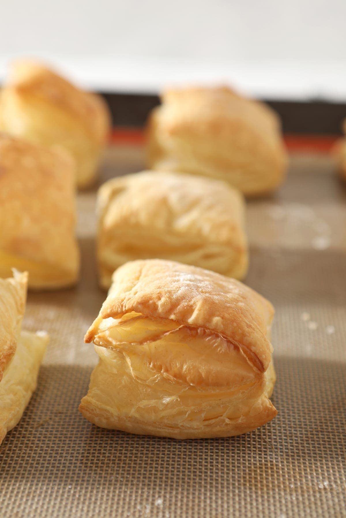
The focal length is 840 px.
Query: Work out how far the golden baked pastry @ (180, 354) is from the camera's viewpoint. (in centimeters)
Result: 23.6 cm
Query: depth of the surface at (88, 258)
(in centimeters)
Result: 32.1 cm
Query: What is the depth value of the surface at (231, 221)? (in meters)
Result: 0.301 m
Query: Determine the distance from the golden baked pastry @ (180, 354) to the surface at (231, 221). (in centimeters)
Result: 7.9 cm
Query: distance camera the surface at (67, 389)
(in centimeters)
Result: 26.1 cm
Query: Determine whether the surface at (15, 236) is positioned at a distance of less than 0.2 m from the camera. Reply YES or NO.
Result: NO
